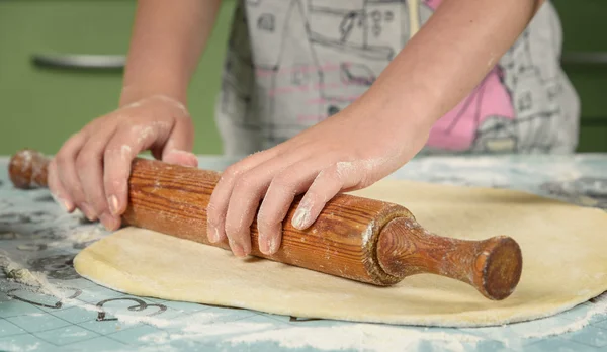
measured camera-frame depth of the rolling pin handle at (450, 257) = 61 cm
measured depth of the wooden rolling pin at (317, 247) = 67 cm
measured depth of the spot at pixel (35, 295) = 65 cm
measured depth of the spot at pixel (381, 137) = 71 cm
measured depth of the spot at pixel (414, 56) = 74 cm
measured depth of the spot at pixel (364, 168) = 69 cm
